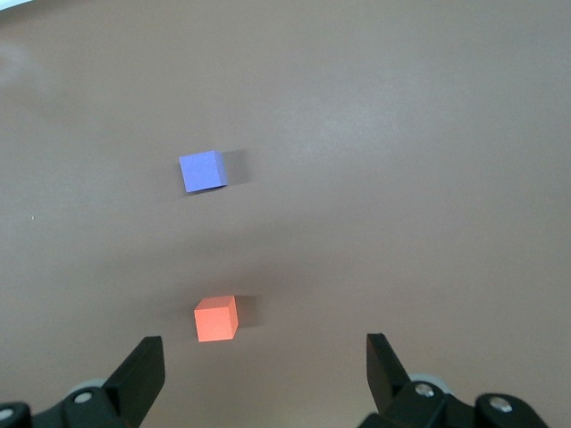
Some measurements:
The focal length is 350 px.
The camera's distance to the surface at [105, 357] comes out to 694 millimeters.
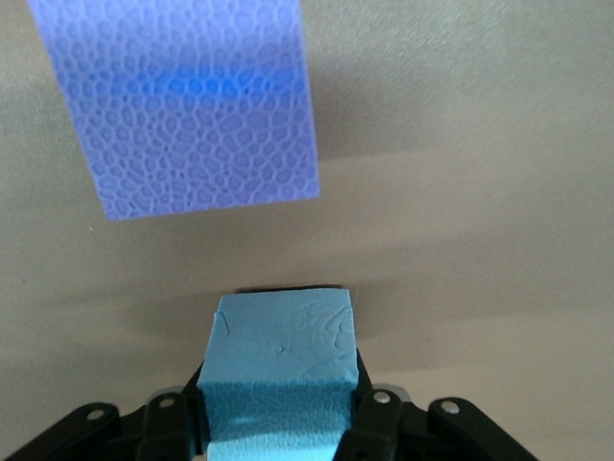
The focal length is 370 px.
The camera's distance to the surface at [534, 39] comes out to 134 millimeters.
